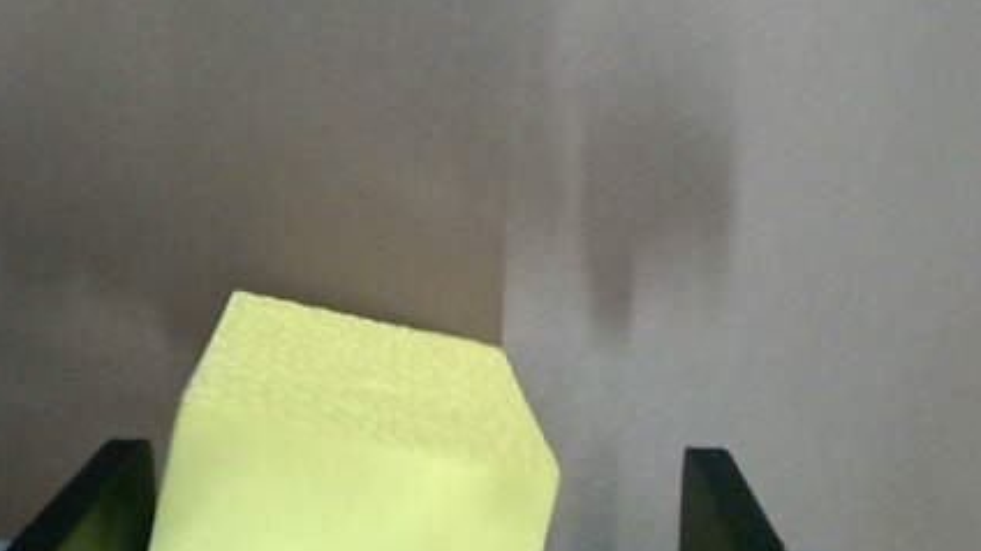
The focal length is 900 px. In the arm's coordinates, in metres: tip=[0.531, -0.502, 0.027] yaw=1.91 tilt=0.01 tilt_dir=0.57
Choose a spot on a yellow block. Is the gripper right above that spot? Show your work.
Yellow block: pixel (355, 515)
Where the gripper would land: (420, 492)
Offset right in the picture ≈ -0.007 m
Offset up in the picture ≈ 0.014 m, ignoring height (the point only appears below the landing spot because of the viewpoint)
Picture right, in the arm's axes = (cos(yaw), sin(yaw)) = (cos(1.91), sin(1.91)) = (-0.333, 0.943)
Picture up, in the arm's axes = (-sin(yaw), cos(yaw)) = (-0.943, -0.333)
Move = offset right × picture right + offset up × picture up = -0.007 × (-0.333, 0.943) + 0.014 × (-0.943, -0.333) = (-0.011, -0.011) m
Goal = tip + move = (0.531, -0.502) + (-0.011, -0.011) = (0.520, -0.513) m
Distance to move = √((-0.011)² + (-0.011)²) = 0.016 m
Lined up (within 0.02 m)? 0.016 < 0.02, so yes
